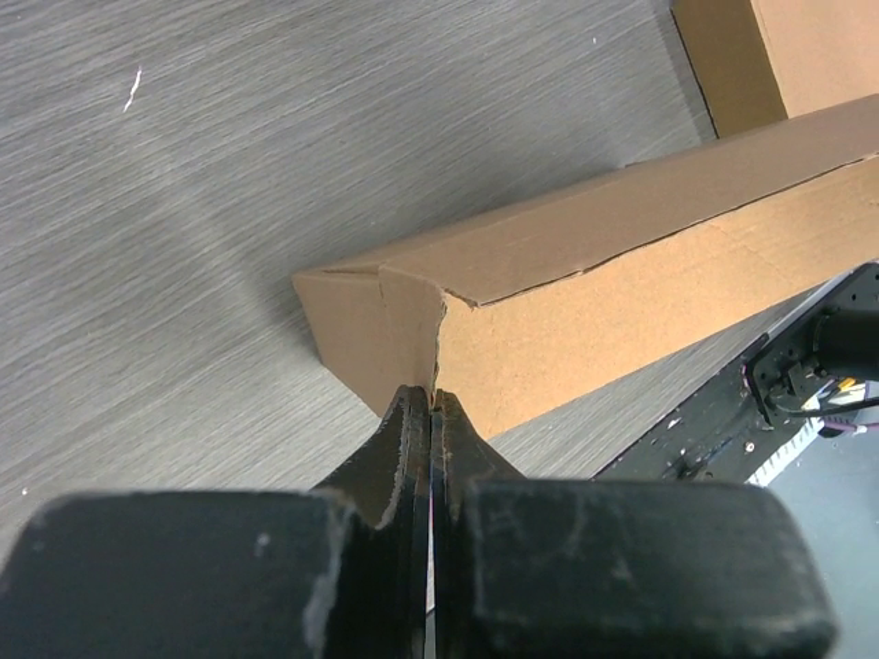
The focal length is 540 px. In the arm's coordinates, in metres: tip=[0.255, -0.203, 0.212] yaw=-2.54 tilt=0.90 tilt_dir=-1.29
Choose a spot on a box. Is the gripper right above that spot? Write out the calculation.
Box: at (519, 308)
Spot straight below the gripper: (337, 360)
Offset right in the picture ≈ 0.030 m
Offset up in the picture ≈ 0.026 m
Picture right, in the arm's axes = (cos(yaw), sin(yaw)) = (cos(-2.54), sin(-2.54)) = (-0.824, -0.566)
Picture up, in the arm's axes = (-sin(yaw), cos(yaw)) = (0.566, -0.824)
Move = offset right × picture right + offset up × picture up = 0.030 × (-0.824, -0.566) + 0.026 × (0.566, -0.824) = (-0.010, -0.038) m
Target = tip + move = (0.255, -0.203) + (-0.010, -0.038) = (0.245, -0.241) m
Length of the move = √((-0.010)² + (-0.038)²) = 0.039 m
Lined up (within 0.02 m)? 0.039 ≥ 0.02, so no
